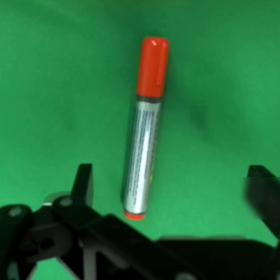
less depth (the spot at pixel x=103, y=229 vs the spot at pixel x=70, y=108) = The spot at pixel x=103, y=229
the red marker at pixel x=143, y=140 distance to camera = 19.6 centimeters
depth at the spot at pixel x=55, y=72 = 18.6 centimeters
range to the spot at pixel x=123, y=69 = 19.3 centimeters
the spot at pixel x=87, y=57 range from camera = 18.7 centimeters
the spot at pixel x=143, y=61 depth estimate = 18.0 centimeters
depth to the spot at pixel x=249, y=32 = 19.7 centimeters
